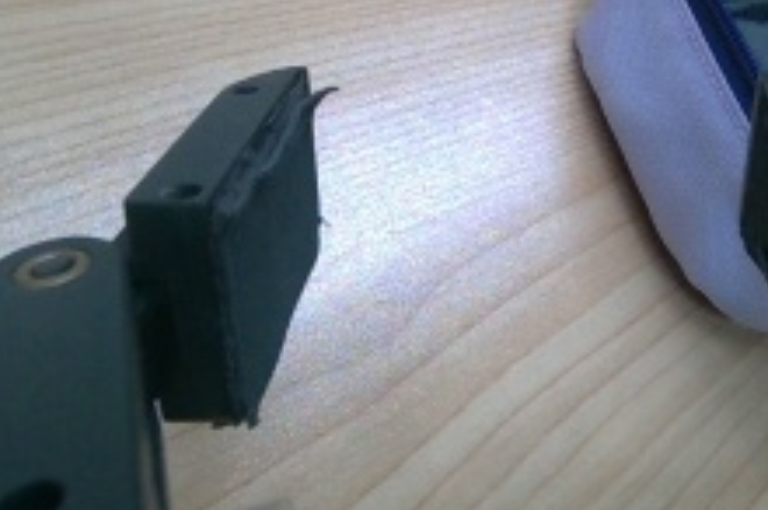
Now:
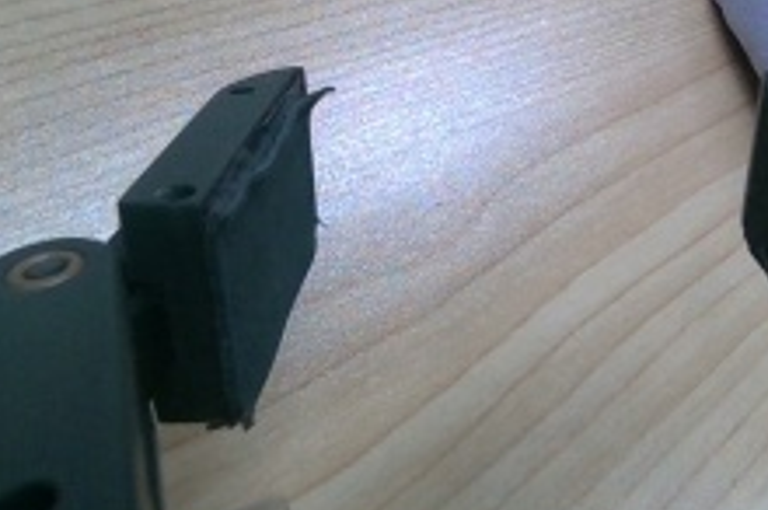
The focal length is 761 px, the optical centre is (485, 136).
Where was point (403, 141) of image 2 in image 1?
[346, 244]
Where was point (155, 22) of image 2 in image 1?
[115, 144]
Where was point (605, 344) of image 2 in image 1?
[538, 430]
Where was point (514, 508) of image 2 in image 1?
out of view
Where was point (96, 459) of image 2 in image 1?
on the gripper
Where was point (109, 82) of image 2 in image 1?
[71, 202]
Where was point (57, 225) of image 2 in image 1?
hidden
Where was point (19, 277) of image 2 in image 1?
on the gripper
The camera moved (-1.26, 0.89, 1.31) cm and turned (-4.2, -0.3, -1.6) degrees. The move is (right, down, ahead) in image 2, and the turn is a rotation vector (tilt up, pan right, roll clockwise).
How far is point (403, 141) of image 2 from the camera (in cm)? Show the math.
Same point in image 1: (346, 244)
Lens distortion: small
Corrected for the turn = (346, 244) rotated by (4.2, 0.3, 1.6) degrees = (349, 184)
Shift in x = 349 - 403 = -54 px
Pixels from centre = 349 - 485 = -136 px
Depth = (focal length * move right - pixels from centre * move ahead) / shift = (761 * (-1.26) - (-136) * 1.31) / (-54) = (-958.86 - (-178.16)) / (-54) = -780.7 / (-54) = 14.5 cm
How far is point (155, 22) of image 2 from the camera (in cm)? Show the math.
Same point in image 1: (115, 144)
Lens distortion: small
Corrected for the turn = (115, 144) rotated by (4.2, 0.3, 1.6) degrees = (120, 78)
Shift in y = 78 - 22 = 56 px
Pixels from centre = 78 - 136 = -58 px
Depth = (focal length * move down - pixels from centre * move ahead) / shift = (761 * 0.89 - (-58) * 1.31) / 56 = (677.29 - (-75.98)) / 56 = 753.27 / 56 = 13.5 cm
